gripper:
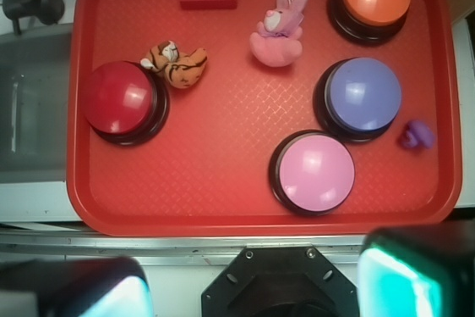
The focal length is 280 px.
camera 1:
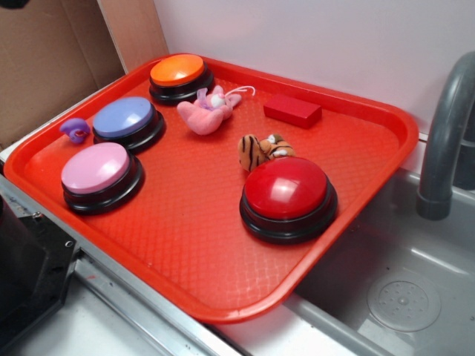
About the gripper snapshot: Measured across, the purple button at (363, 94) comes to 75mm.
